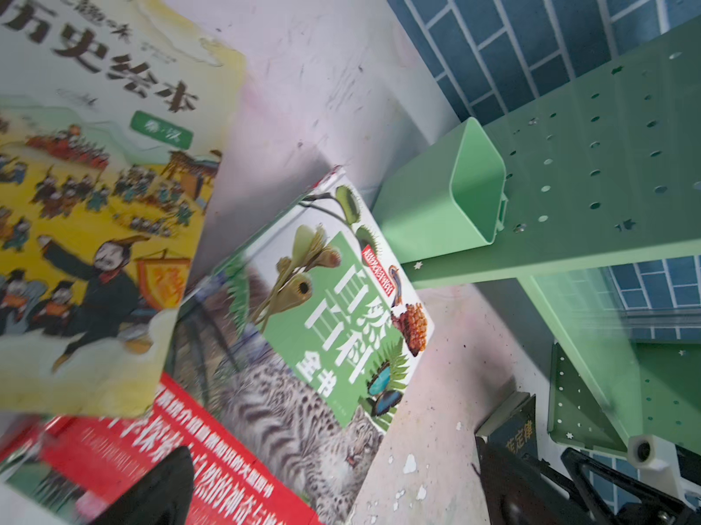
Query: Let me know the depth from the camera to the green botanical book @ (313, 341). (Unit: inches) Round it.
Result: 8
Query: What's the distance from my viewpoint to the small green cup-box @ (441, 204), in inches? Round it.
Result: 9
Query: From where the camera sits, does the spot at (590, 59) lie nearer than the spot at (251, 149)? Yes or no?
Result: No.
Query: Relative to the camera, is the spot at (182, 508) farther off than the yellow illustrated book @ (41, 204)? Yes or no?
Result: No.
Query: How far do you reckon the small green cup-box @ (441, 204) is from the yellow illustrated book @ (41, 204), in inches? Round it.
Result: 9
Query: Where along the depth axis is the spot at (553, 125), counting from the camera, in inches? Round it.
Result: 11
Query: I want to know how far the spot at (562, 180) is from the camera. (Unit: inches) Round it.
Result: 9
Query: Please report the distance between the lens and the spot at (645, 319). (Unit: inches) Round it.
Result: 30
